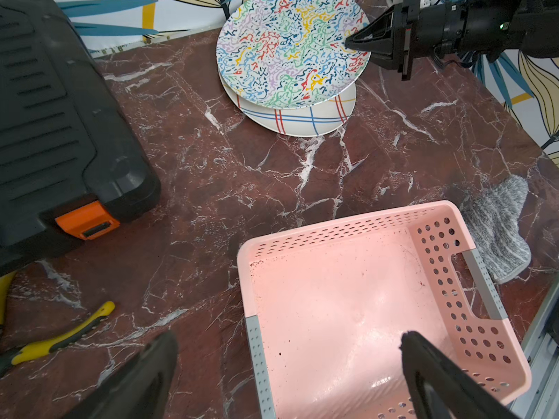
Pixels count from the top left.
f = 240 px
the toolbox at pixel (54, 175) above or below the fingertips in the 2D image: Above
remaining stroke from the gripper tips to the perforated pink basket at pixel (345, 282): 18.7cm
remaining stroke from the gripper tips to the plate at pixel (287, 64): 37.7cm
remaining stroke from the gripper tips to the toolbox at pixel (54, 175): 14.3cm
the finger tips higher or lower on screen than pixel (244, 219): Lower
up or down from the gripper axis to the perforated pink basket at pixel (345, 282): Down
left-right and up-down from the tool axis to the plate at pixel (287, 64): Left by 0.1cm and up by 11.1cm
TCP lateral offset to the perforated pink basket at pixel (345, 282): Right by 8.1cm
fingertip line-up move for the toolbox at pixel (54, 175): Left by 21.4cm and up by 1.6cm
